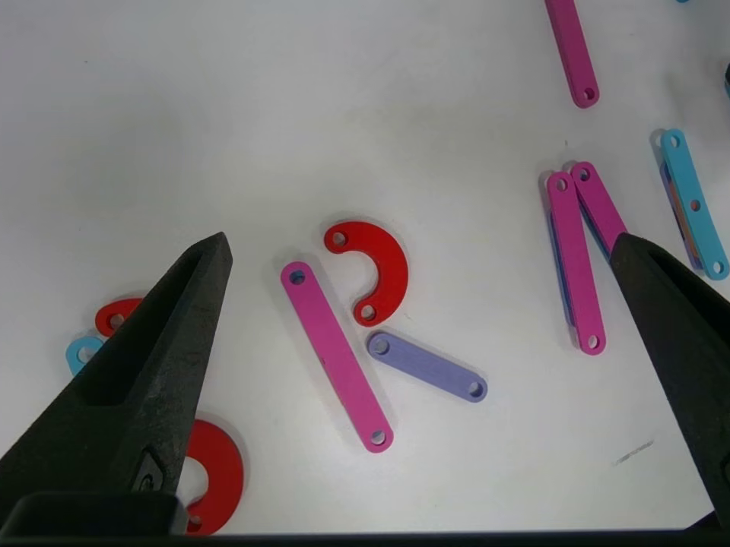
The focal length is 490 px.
How far from the spot at pixel (199, 59) is the spot at pixel (333, 31), in metres?
The spot at pixel (199, 59) lies at a distance from the spot at pixel (333, 31) of about 0.087 metres.
Which one is closer to the lens, the spot at pixel (578, 116) or the spot at pixel (677, 364), in this image?
The spot at pixel (578, 116) and the spot at pixel (677, 364) differ in depth, and the closer of them is the spot at pixel (677, 364).
Depth estimate for the spot at pixel (249, 106), please. (Unit: metres)
Measured from the camera, the spot at pixel (249, 106) is 0.310 metres away.
Say how far the spot at pixel (578, 116) is from the spot at pixel (662, 162). (Unit: metres)
Going straight from the spot at pixel (578, 116) to the spot at pixel (662, 162) covers 0.078 metres.
What's the depth to the spot at pixel (695, 403), in metres?
In camera coordinates, the spot at pixel (695, 403) has a depth of 0.088 metres.
Camera distance of the spot at pixel (199, 59), in metres?
The range from the camera to the spot at pixel (199, 59) is 0.306 metres.
